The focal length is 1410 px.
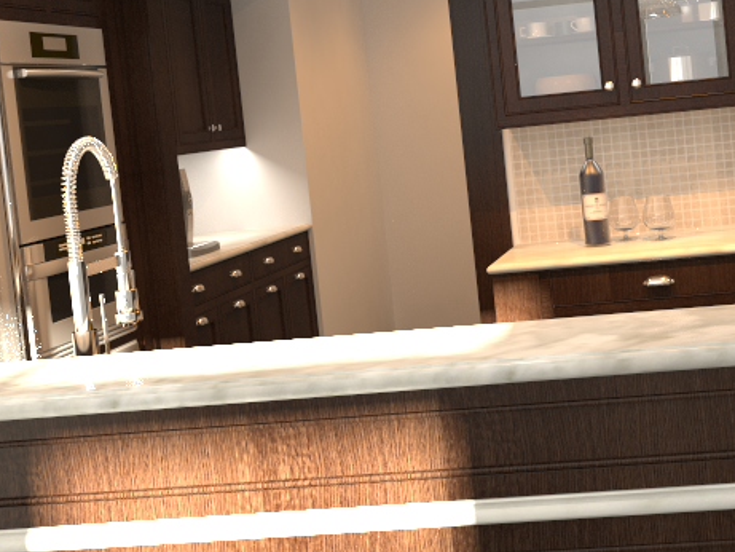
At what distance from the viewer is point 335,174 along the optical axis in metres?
7.92

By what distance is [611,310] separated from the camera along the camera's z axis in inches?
178

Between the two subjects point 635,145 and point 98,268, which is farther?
point 635,145

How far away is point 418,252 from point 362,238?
63 cm

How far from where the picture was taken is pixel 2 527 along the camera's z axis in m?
2.05

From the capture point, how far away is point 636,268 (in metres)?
4.47

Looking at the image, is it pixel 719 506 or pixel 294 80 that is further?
pixel 294 80

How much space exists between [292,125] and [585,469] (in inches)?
223

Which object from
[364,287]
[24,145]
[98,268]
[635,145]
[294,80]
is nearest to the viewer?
[98,268]

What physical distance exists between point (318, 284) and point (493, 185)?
8.02 feet

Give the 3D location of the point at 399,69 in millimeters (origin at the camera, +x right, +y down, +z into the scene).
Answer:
(197, -1289, 8771)

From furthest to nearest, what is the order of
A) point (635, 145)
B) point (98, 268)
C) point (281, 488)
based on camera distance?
point (635, 145), point (98, 268), point (281, 488)

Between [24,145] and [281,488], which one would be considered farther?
[24,145]

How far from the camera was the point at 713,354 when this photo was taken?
176 centimetres

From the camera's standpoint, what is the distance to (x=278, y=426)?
1.93 metres

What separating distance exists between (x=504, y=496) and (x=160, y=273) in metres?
3.78

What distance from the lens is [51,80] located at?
15.8ft

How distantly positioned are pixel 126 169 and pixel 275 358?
3410 millimetres

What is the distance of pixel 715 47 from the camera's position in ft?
15.1

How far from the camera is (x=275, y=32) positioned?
24.1 ft

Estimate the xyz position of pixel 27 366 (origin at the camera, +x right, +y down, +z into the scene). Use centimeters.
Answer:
(-52, 14, 228)

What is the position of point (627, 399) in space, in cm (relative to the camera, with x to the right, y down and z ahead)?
(34, 16, 181)

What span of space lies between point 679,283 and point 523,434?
2.71 m
